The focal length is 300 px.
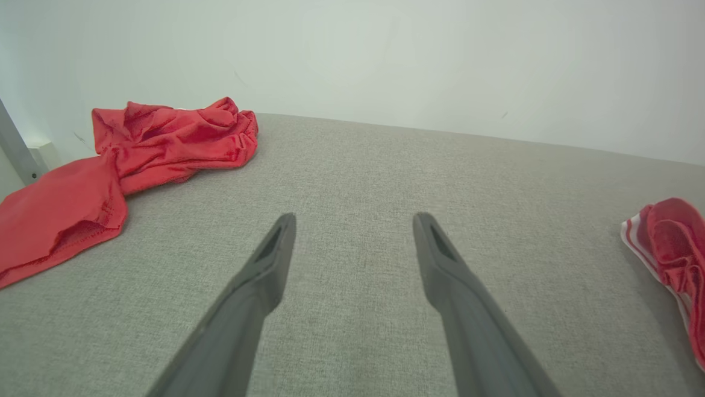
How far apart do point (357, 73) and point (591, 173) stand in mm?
458

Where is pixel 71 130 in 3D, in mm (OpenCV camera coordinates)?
(-761, -185, 758)

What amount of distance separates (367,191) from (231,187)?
14.3cm

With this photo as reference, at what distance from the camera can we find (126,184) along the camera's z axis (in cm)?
28.1

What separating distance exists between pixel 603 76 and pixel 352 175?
0.618 m

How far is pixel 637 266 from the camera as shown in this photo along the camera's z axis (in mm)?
246

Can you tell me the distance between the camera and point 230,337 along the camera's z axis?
0.207ft

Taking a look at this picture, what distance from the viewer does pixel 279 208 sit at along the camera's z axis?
0.280 metres

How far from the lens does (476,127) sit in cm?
66.7

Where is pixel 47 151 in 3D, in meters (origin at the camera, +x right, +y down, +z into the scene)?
(-0.868, -0.135, 0.786)

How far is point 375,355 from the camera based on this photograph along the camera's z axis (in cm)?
18.1

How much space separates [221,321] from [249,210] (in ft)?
0.729

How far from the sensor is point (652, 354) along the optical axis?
19.0 cm

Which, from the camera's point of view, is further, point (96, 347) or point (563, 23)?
point (563, 23)

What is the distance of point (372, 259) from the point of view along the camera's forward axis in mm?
237

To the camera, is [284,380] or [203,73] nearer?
[284,380]

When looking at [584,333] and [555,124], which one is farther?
[555,124]

